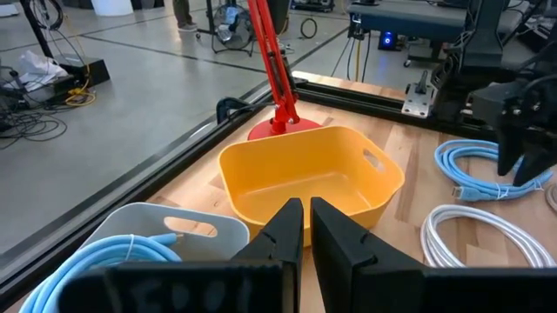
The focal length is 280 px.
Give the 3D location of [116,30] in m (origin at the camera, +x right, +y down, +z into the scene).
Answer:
(-2.684, -2.085, 4.535)

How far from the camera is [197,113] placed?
2.535m

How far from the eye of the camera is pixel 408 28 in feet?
2.931

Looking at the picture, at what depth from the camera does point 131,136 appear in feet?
7.274

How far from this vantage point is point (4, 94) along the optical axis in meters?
2.464

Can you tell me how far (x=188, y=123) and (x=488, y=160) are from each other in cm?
223.7

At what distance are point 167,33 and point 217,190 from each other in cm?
500.4

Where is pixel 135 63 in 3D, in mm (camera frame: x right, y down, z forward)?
(-1875, -1222, 3595)

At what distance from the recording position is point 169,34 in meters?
4.566

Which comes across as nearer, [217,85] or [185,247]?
[185,247]

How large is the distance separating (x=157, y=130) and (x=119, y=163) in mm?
455

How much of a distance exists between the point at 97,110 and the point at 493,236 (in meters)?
2.974

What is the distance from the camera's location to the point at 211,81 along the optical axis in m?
3.162

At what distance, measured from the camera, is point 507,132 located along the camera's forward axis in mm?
365

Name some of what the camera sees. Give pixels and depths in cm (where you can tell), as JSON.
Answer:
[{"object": "grey bin", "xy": [187, 228]}, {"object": "yellow bin", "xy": [348, 156], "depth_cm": 43.2}]

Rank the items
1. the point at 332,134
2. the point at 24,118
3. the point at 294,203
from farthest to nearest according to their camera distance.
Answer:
the point at 24,118 > the point at 332,134 > the point at 294,203

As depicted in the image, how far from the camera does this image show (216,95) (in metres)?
2.875
